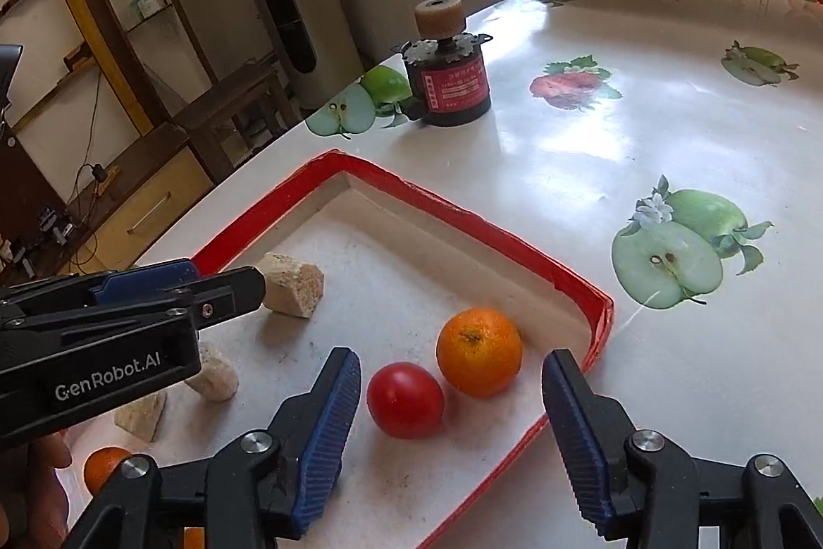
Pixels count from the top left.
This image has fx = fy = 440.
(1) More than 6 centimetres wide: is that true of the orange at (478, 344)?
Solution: nope
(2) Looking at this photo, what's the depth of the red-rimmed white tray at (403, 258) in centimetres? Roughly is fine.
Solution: ~23 centimetres
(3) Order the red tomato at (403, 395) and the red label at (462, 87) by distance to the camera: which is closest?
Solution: the red tomato
